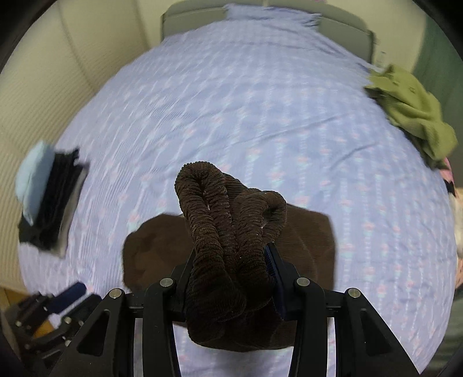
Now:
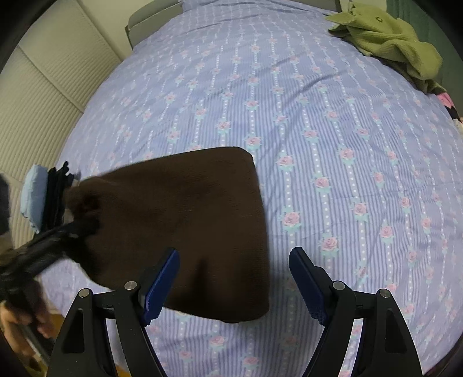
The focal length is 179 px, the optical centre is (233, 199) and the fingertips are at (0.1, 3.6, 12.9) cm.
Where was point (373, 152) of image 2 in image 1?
[385, 227]
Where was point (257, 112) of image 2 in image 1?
[306, 171]
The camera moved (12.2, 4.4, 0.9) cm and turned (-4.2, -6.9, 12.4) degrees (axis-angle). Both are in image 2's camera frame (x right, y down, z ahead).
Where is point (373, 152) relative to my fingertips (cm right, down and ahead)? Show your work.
Same point in image 1: (385, 227)
Lens distortion: too large to triangulate
Estimated depth: about 21.9 cm
Right of the camera: about 23.0 cm
Down from the camera: about -7.6 cm
Offset = (right, down, depth) - fingertips = (23.0, -7.6, 21.9) - (0.1, 3.6, 12.9) = (22.9, -11.2, 9.0) cm
Between the fingers? no
